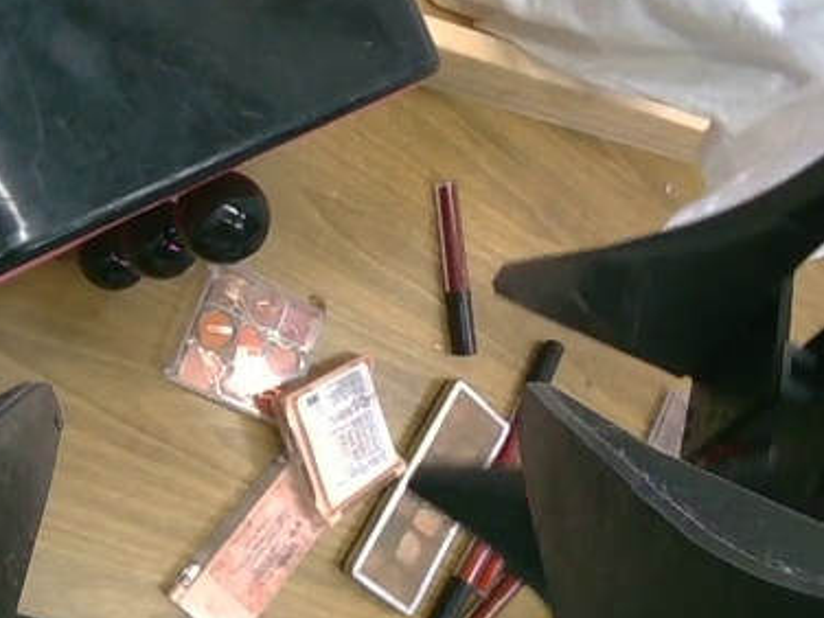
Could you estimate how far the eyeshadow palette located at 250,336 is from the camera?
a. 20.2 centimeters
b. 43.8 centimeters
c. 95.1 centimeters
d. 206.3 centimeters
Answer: b
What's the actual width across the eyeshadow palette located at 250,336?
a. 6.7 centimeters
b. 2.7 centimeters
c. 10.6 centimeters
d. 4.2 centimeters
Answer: a
